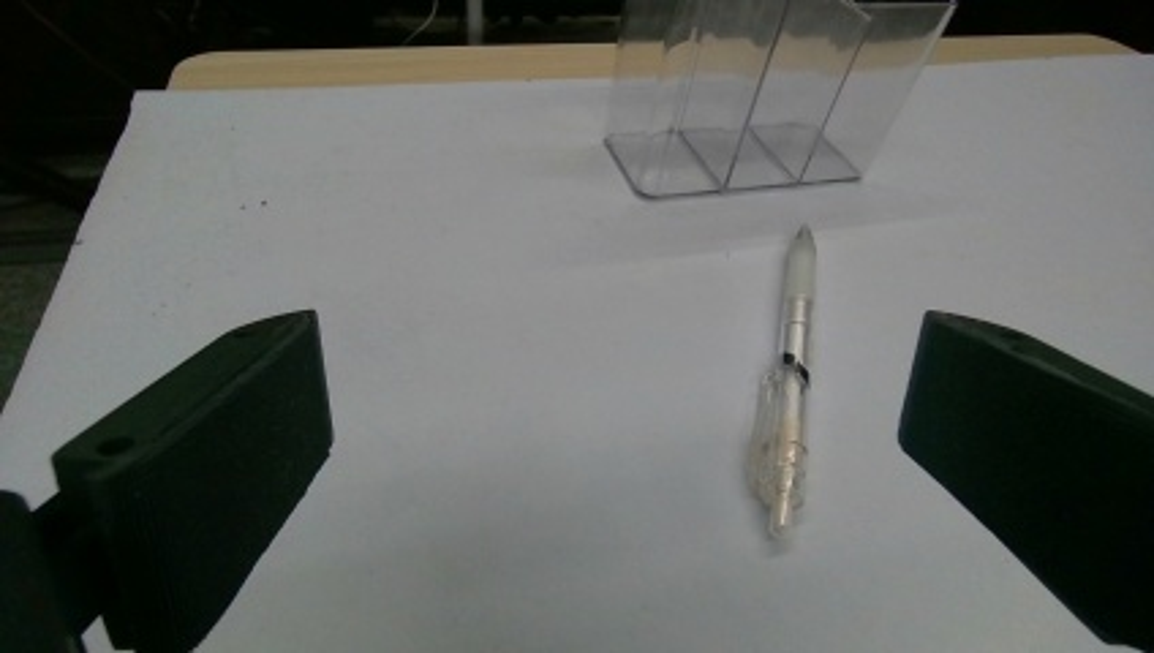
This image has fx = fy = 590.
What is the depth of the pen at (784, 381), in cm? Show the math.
Physical span: about 1.5 cm
Endpoints: (762, 380), (808, 383)
Span in the image = sqrt((808 - 762)^2 + (383 - 380)^2) = 46 px
Distance = focal length * physical span / span in the image = 590 * 1.5 / 46 = 19.2 cm
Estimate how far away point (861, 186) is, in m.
0.29
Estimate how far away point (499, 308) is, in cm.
21.9
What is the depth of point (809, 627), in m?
0.15
